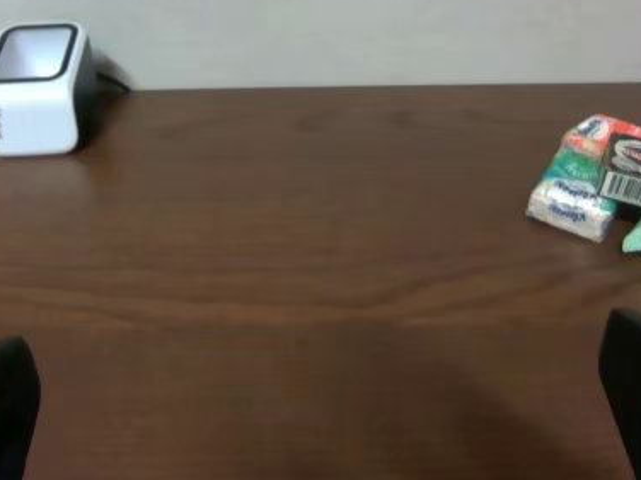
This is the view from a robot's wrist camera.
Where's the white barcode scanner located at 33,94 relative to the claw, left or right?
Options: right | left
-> left
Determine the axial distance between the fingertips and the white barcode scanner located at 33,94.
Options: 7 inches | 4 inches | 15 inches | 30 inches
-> 15 inches
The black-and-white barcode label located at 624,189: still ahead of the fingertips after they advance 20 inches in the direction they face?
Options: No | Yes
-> No
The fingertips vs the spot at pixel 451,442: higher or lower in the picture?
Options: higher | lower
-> higher
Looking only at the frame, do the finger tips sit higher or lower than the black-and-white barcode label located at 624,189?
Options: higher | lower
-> lower
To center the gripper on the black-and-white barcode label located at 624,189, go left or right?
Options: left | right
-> right
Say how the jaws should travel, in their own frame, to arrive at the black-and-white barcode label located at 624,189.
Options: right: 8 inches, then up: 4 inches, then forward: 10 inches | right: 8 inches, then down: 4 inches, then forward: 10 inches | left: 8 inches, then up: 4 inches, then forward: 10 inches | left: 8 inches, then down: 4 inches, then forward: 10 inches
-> right: 8 inches, then down: 4 inches, then forward: 10 inches
